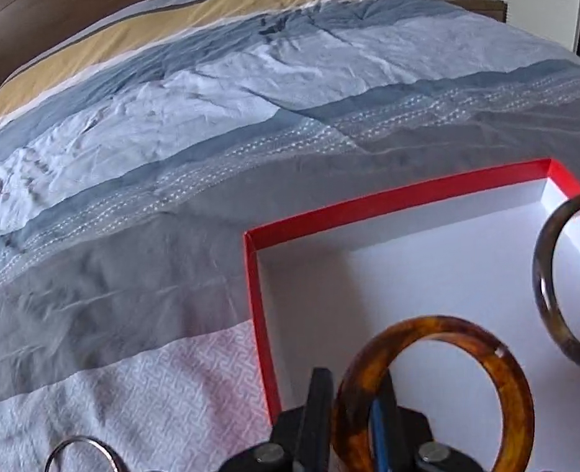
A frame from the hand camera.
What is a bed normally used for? A bed is normally used for sleeping or resting.
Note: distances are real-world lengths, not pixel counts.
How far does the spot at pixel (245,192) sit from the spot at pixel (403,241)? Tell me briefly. Roughly 0.145 m in a straight line.
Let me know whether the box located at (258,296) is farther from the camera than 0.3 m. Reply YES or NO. NO.
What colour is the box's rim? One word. Red
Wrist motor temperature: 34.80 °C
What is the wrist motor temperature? The wrist motor temperature is 34.80 °C.
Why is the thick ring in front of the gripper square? It isn't square; the thick ring in front of the gripper is round.
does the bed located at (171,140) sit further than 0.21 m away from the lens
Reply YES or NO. YES.
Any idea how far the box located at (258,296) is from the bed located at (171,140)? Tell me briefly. It's about 0.313 m.
